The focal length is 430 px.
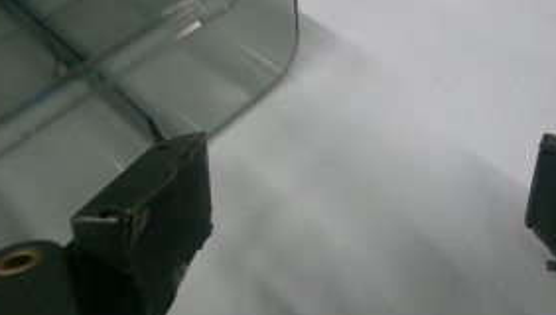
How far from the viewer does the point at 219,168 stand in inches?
5.66

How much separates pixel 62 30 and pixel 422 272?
169mm

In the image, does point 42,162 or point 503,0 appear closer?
point 42,162

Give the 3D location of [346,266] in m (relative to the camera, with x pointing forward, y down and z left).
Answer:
(0.122, 0.031, -0.020)

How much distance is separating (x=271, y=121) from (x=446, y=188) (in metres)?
0.064

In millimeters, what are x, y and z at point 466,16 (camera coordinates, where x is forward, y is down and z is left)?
(174, -61, -81)

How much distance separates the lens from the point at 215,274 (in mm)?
125

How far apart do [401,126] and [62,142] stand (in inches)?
4.57

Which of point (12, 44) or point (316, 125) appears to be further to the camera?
point (12, 44)

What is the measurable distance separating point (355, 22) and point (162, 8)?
0.083 m

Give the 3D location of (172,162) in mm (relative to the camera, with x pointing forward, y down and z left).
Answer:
(84, 1, 20)

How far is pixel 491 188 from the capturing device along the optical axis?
130 mm

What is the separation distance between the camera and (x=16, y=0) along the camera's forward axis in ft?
0.648

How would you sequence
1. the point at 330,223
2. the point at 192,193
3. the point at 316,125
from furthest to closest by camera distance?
1. the point at 316,125
2. the point at 330,223
3. the point at 192,193

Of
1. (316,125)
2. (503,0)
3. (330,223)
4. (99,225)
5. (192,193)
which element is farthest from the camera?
(503,0)

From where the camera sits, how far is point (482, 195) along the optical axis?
0.129m

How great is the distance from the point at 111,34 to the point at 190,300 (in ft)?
0.381

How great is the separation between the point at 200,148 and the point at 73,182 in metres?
0.070

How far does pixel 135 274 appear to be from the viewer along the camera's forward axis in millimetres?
69

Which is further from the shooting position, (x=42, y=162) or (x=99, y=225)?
(x=42, y=162)

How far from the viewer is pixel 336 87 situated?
0.520 feet

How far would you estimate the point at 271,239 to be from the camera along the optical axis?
0.422 ft

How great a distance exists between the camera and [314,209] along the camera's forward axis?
13.3cm
